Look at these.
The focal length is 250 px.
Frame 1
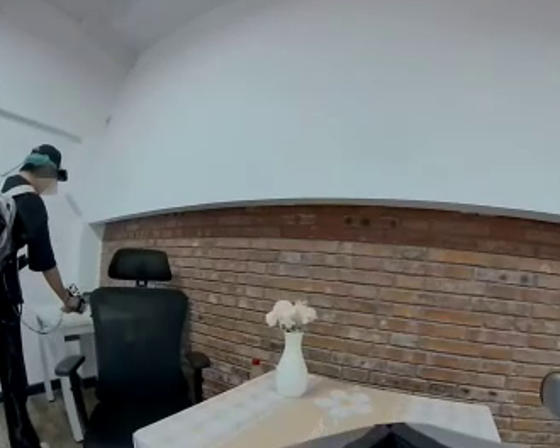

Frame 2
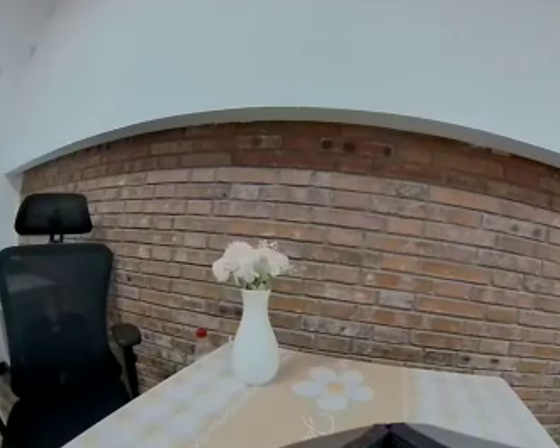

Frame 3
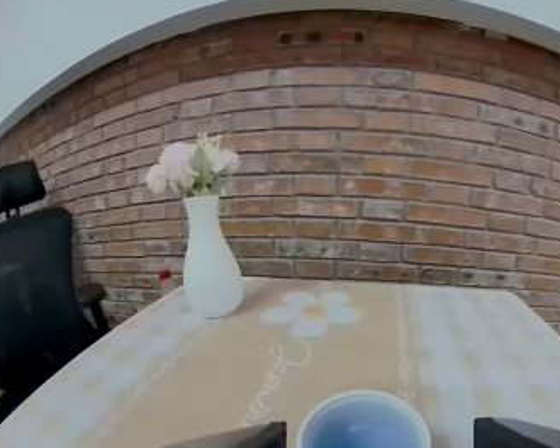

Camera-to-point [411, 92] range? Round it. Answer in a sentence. Point [411, 92] sits 61 cm from the camera.
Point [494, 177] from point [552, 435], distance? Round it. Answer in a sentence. The estimated distance from point [552, 435] to point [494, 177] is 75 cm.
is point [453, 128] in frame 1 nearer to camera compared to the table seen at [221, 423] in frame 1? no
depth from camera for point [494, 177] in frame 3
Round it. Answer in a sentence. The distance between the camera and point [494, 177] in frame 3 comes out to 55 cm.
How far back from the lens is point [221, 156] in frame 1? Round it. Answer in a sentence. The camera is separated from point [221, 156] in frame 1 by 141 cm.
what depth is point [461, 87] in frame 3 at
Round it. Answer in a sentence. Point [461, 87] in frame 3 lies at roughly 56 cm from the camera.
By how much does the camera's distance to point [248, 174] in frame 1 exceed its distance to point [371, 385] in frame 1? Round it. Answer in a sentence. From the viewpoint, point [248, 174] in frame 1 is farther than point [371, 385] in frame 1 by approximately 42 cm.
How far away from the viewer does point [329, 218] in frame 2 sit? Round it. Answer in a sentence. The camera depth at point [329, 218] in frame 2 is 83 cm.
